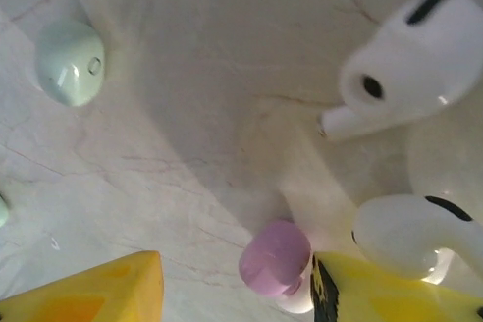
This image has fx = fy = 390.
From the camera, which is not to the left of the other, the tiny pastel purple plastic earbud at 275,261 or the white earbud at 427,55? the white earbud
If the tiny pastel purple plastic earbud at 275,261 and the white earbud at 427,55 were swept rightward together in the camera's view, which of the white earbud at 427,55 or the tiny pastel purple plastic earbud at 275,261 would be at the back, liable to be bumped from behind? the tiny pastel purple plastic earbud
